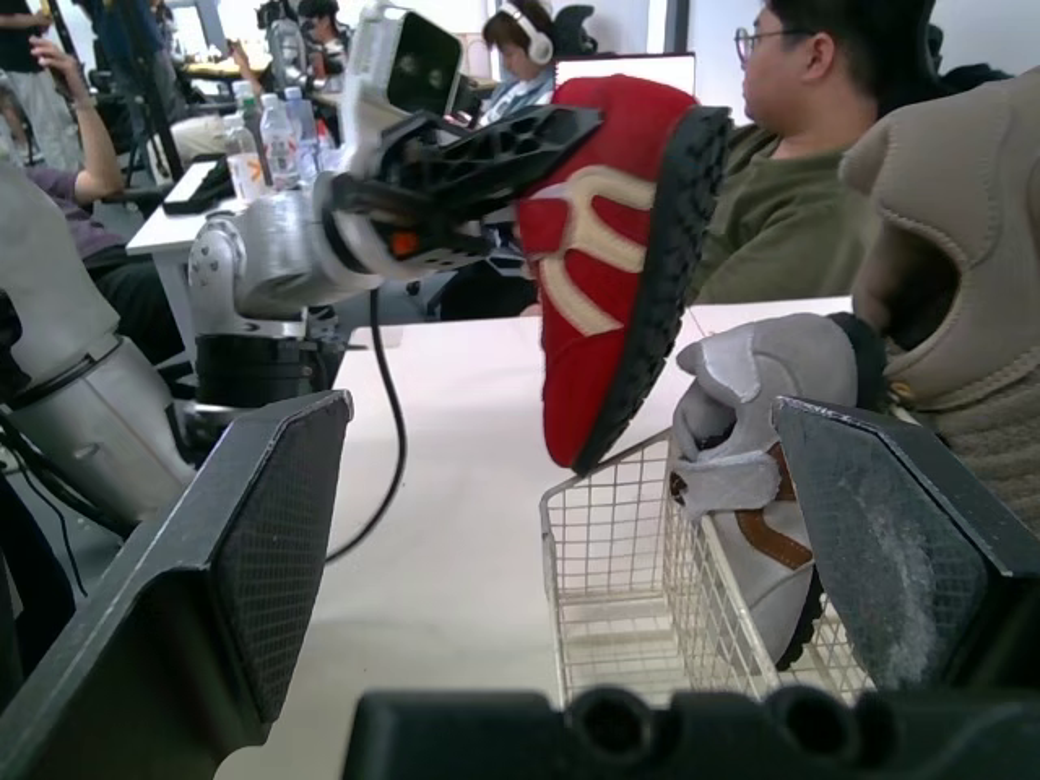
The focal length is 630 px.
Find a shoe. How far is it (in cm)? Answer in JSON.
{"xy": [611, 228], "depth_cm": 19.7}
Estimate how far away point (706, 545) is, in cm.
26.4
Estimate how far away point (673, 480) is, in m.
0.279
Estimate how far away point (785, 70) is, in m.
0.848
